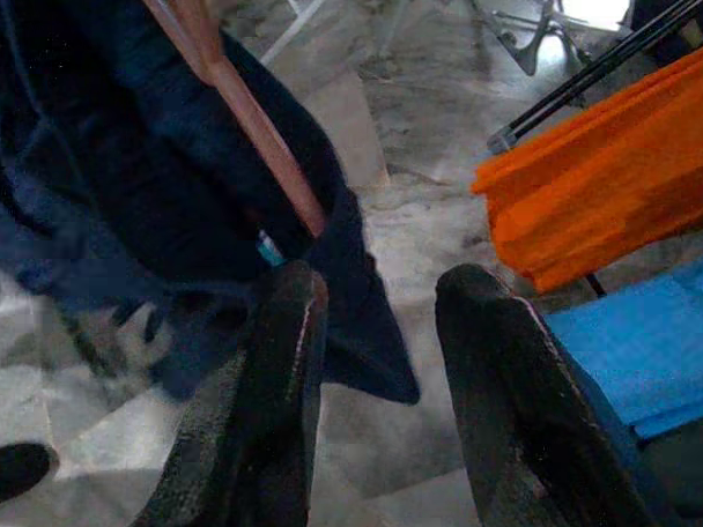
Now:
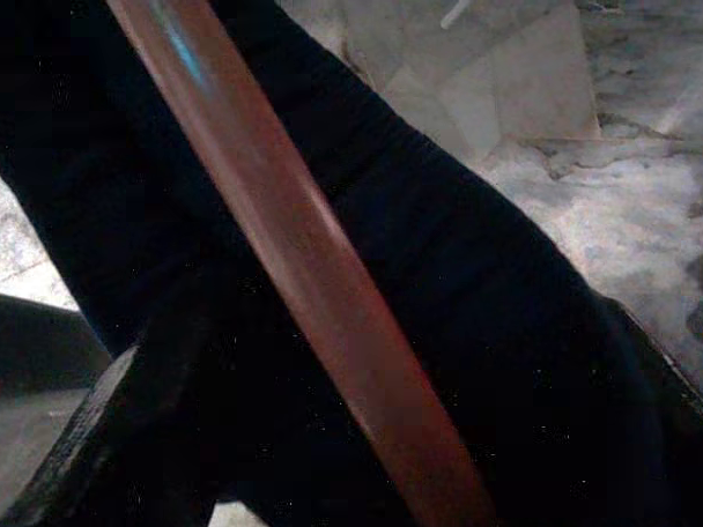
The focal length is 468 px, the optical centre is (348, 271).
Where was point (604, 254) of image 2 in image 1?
[405, 283]
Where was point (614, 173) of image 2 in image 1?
[405, 214]
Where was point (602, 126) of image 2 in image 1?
[391, 175]
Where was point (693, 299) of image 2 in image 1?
hidden
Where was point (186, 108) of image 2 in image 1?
moved
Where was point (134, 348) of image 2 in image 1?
on the gripper
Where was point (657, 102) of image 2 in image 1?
[429, 155]
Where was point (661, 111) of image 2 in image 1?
[433, 162]
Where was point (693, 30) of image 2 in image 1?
[446, 101]
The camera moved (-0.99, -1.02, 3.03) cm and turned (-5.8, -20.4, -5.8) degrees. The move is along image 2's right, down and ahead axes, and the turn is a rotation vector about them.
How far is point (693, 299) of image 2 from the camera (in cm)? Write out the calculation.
Same point in image 1: hidden, so can't triangulate
Depth by eye ≈ 83.7 cm
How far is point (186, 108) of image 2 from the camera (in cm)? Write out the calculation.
Same point in image 1: it moved, so can't triangulate
Depth by eye ≈ 6.0 cm
